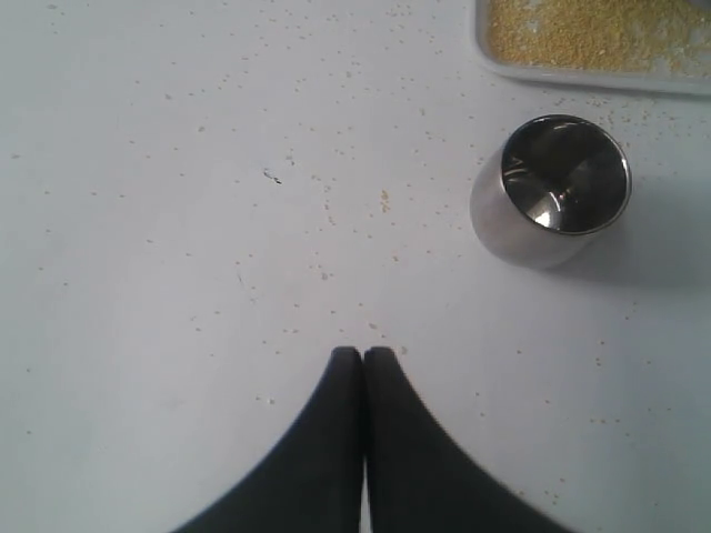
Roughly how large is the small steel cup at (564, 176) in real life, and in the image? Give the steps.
True size ≈ 8.7 cm
Edges: (490, 251), (607, 134)
Size in pixels = √((607 − 490)² + (251 − 134)²) = 165 px
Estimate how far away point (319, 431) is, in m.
0.083
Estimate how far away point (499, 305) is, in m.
0.329
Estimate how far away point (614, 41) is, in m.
0.383
